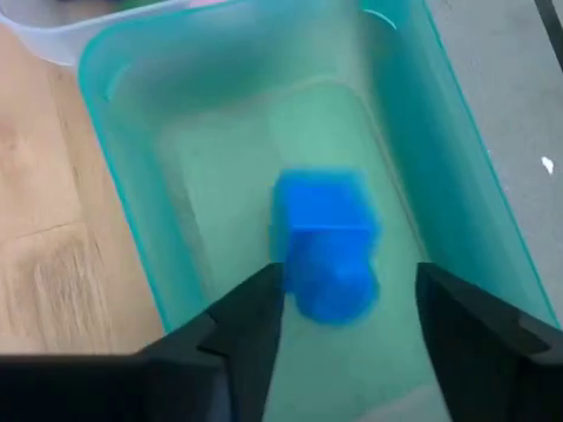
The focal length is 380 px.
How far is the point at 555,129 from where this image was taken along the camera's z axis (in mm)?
1158

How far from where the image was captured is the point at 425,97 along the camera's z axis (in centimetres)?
15.8

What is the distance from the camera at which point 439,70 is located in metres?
0.144

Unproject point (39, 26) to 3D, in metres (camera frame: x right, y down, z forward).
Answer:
(-0.113, -0.087, 0.189)

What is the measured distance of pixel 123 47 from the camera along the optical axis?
130 millimetres

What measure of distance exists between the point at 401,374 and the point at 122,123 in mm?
167

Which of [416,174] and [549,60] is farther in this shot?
[549,60]

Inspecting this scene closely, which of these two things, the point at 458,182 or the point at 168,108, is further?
the point at 168,108

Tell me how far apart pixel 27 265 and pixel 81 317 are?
32 mm

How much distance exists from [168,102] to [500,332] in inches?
6.24

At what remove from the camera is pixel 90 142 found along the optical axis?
0.604 feet

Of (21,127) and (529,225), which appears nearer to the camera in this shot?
(21,127)

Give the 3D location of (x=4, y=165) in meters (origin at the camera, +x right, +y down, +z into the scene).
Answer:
(-0.122, -0.020, 0.179)

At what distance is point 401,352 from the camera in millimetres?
182

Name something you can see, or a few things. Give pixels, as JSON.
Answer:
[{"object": "blue block", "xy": [326, 244]}, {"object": "bin", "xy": [124, 186]}]

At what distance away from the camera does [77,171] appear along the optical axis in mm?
182

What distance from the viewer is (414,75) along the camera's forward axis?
160 mm

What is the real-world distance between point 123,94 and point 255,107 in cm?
6.6
